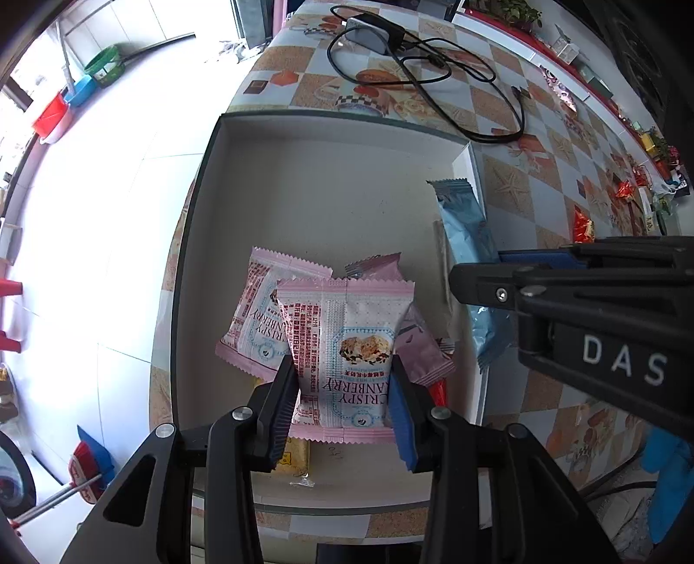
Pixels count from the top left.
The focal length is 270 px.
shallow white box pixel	329,173
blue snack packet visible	yes
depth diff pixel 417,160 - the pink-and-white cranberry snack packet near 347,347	0.101 meters
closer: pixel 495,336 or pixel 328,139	pixel 495,336
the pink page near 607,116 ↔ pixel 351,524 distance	can't see any pink page
